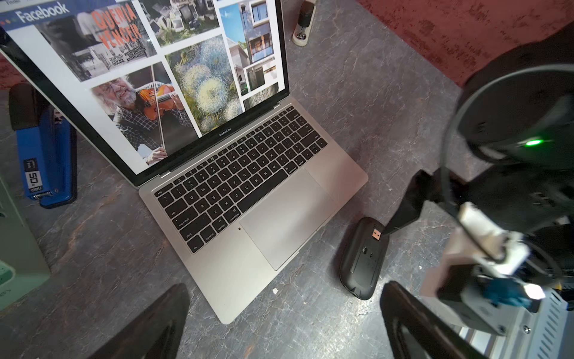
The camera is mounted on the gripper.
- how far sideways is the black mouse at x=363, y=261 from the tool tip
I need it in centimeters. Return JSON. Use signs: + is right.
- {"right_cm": 11.2}
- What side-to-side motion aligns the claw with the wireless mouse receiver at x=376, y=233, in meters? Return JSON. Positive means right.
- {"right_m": 0.140}
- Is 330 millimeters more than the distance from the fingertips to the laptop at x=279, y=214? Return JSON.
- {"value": true}
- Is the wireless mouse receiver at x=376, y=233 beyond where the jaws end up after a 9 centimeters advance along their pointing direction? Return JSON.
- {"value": true}
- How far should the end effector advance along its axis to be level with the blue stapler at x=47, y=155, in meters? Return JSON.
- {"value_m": 0.180}
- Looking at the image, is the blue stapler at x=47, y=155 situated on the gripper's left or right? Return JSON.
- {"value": "left"}
